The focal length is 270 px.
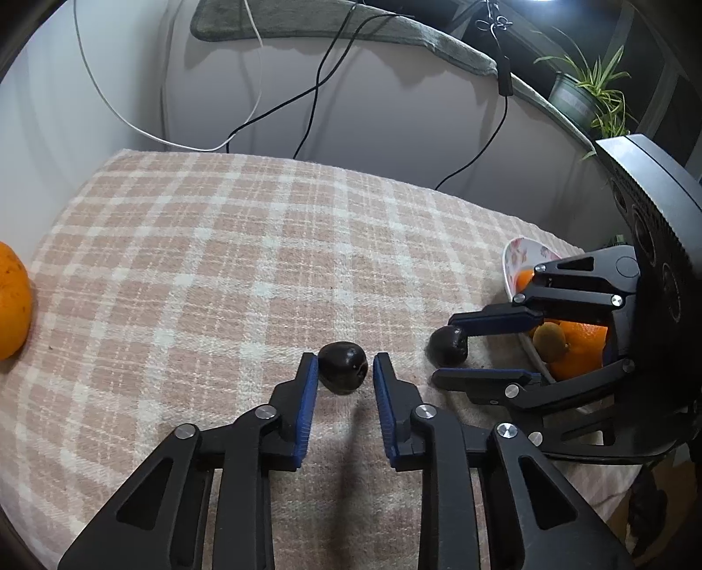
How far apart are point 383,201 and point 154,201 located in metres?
0.20

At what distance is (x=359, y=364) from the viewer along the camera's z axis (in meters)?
0.12

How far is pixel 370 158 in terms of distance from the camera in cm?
40.1

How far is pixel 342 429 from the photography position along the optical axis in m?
0.12

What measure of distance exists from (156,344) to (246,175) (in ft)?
0.52

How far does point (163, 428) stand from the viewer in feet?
0.29

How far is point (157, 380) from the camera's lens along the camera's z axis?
102 millimetres

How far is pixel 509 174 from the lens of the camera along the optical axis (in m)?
0.42

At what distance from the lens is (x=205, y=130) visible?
1.051 ft

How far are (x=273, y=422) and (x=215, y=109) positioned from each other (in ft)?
1.37

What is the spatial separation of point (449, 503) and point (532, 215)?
2.166 feet

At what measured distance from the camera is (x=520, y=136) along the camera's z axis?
1.144 ft

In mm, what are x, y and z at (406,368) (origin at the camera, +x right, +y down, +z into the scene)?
(34, 43, 146)

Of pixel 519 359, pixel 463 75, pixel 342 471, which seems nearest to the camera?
pixel 342 471

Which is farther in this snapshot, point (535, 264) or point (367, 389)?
point (535, 264)

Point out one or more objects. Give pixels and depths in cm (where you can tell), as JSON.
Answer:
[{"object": "plant", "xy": [584, 92]}, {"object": "small brown fruit", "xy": [551, 341], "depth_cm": 13.8}, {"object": "desk", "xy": [263, 246], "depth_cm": 16.8}, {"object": "big orange", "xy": [584, 347]}]

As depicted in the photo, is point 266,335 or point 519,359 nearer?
point 266,335

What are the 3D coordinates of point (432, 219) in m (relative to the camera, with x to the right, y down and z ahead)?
(0.082, -0.069, 0.243)
